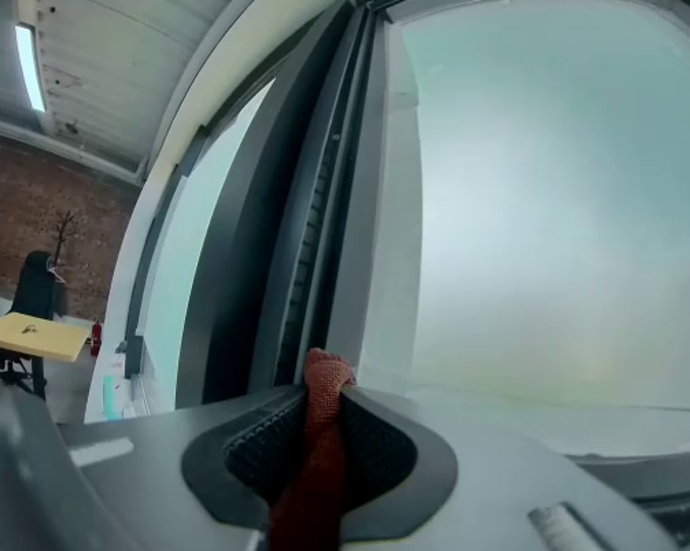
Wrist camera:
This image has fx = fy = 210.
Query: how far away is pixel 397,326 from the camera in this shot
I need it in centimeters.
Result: Roughly 17.3 centimeters.
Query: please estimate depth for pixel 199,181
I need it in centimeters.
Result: Roughly 96.2 centimeters.
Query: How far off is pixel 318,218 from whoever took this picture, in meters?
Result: Roughly 0.155 meters.
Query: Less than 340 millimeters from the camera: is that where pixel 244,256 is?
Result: Yes.
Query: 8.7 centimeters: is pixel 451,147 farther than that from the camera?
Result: Yes.
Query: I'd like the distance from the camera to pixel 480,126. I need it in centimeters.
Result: Roughly 17.1 centimeters.
